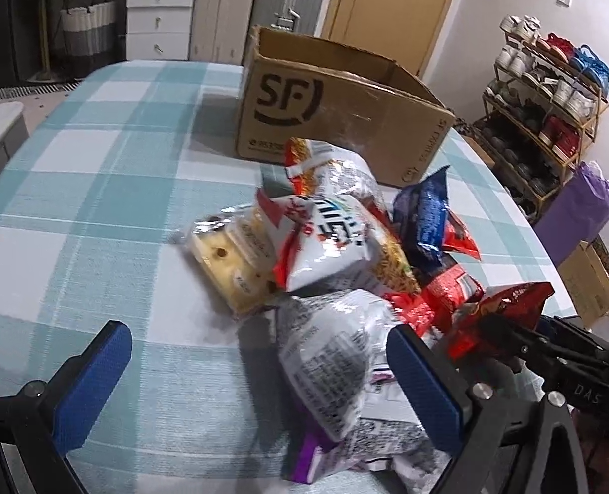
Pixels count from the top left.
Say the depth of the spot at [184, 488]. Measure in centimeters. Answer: 11.5 cm
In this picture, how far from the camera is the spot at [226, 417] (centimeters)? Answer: 14.9 cm
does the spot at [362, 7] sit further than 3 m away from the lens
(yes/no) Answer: no
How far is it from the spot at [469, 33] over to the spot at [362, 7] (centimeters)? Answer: 106.1 cm
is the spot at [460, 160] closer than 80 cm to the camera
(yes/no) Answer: yes
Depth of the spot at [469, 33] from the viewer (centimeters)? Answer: 197.7 cm
